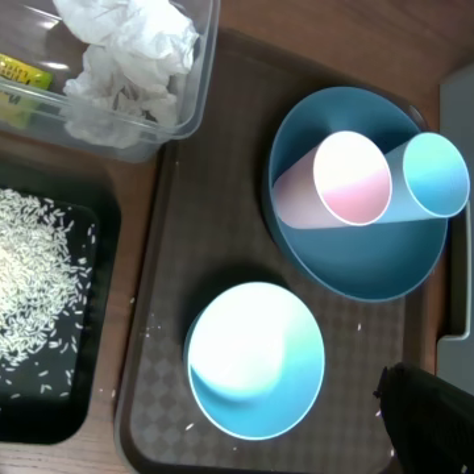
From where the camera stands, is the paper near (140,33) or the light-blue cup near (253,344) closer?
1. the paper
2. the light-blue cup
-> 1.
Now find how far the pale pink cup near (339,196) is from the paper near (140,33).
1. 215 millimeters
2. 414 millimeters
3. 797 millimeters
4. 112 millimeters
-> 1.
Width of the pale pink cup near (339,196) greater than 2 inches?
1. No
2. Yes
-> 2.
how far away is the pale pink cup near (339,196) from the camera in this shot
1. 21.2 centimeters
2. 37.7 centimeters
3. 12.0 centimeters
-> 2.
